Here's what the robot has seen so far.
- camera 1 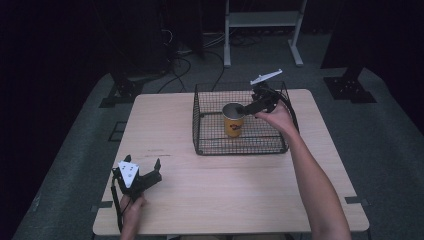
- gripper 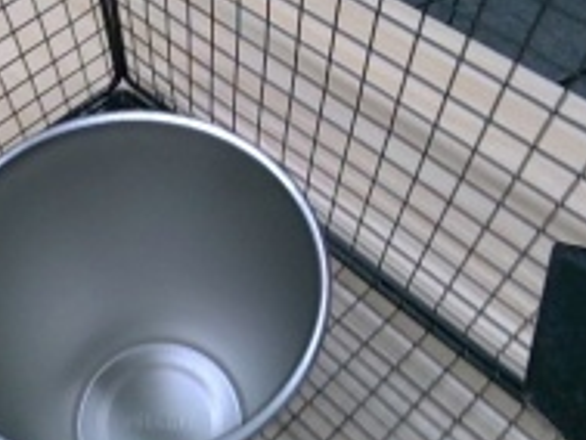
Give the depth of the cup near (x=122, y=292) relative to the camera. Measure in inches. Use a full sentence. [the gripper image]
Measured from the camera, the cup near (x=122, y=292) is 8.5 inches away.
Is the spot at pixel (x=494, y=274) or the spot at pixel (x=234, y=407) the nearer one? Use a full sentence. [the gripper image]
For the spot at pixel (x=494, y=274) versus the spot at pixel (x=234, y=407), closer to the camera is the spot at pixel (x=234, y=407).
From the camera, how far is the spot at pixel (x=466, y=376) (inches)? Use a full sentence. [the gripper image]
Judging by eye, the spot at pixel (x=466, y=376) is 10.1 inches from the camera.
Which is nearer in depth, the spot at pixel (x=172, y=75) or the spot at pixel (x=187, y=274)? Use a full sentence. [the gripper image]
For the spot at pixel (x=172, y=75) versus the spot at pixel (x=187, y=274), closer to the camera is the spot at pixel (x=187, y=274).
